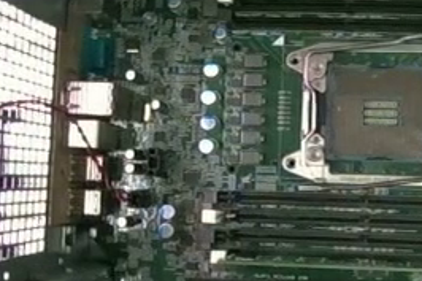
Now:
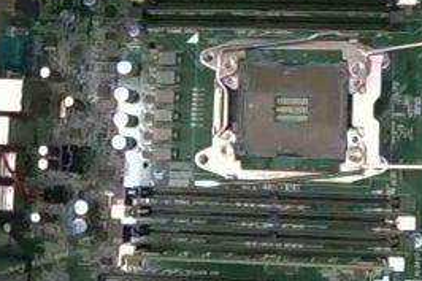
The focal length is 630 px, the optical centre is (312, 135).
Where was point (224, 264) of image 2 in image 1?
[312, 268]
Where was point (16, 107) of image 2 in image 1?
[106, 110]
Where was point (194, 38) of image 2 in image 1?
[280, 41]
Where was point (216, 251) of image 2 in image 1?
[307, 256]
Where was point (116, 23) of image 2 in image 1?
[199, 25]
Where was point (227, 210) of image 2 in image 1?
[315, 214]
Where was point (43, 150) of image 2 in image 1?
[130, 153]
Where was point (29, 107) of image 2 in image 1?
[114, 110]
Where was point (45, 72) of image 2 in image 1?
[130, 74]
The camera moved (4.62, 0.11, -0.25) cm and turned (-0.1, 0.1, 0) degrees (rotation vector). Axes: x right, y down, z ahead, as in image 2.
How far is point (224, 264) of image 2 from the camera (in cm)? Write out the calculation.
Match in image 1: (312, 268)
Lens distortion: small
With the camera's turn undone = (312, 268) rotated by (0.1, -0.1, 0) degrees = (311, 267)
Disparity in x = 311 − 224 = 87 px
Pixels from centre = 311 − 312 = -1 px
Depth = (focal length × move right − pixels from centre × move ahead) / disparity = (630 × 4.62 − (-1) × (-0.25)) / 87 = (2910.6 − 0.25) / 87 = 2910.35 / 87 = 33.5 cm
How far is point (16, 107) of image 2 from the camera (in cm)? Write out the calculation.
Match in image 1: (106, 110)
Lens distortion: small
With the camera's turn undone = (106, 110) rotated by (0.1, -0.1, 0) degrees = (105, 109)
Disparity in x = 105 − 16 = 89 px
Pixels from centre = 105 − 312 = -207 px
Depth = (focal length × move right − pixels from centre × move ahead) / disparity = (630 × 4.62 − (-207) × (-0.25)) / 89 = (2910.6 − 51.75) / 89 = 2858.85 / 89 = 32.1 cm
